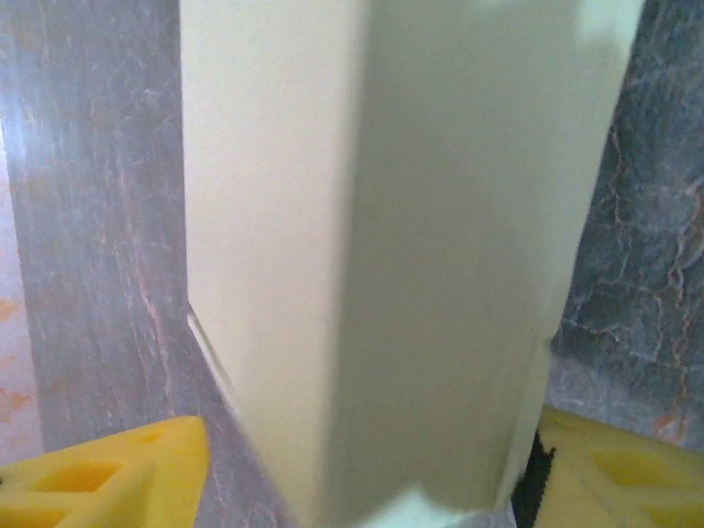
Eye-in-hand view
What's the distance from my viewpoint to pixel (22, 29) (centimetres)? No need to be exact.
31 centimetres
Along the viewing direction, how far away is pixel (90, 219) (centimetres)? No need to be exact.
30 centimetres
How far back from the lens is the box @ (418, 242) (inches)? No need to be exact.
3 inches
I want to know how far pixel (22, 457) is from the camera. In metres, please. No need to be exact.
0.59 metres
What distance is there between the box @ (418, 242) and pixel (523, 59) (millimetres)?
32 millimetres
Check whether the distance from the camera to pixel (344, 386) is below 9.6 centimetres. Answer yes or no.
Yes
